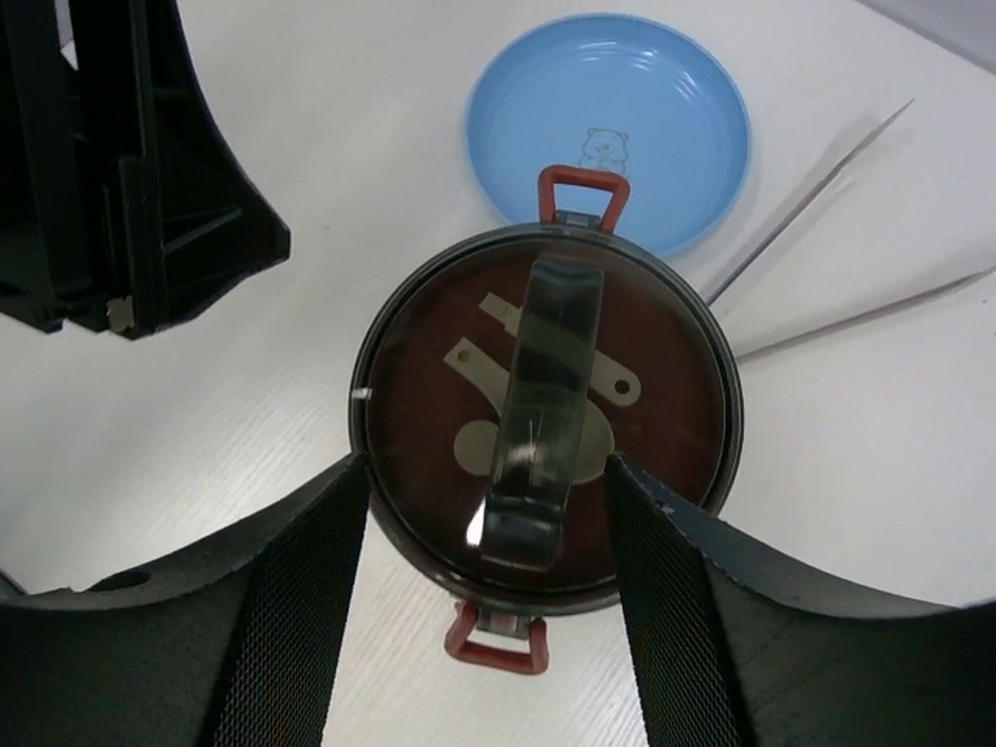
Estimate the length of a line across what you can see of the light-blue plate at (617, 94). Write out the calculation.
Real size ≈ 19.9 cm
Edge pixels: (472, 96), (749, 160)
Apparent size = √((749 − 472)² + (160 − 96)²) = 284 px
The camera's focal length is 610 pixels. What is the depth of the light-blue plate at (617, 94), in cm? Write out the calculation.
Distance from the camera = focal length × real size / apparent size = 610 × 19.9 / 284 = 42.7 cm
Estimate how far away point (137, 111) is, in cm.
13.9
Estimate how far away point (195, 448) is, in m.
0.395
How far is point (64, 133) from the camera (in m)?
0.131
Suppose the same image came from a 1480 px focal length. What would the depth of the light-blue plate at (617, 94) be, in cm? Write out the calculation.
Distance from the camera = focal length × real size / apparent size = 1480 × 19.9 / 284 = 103.7 cm
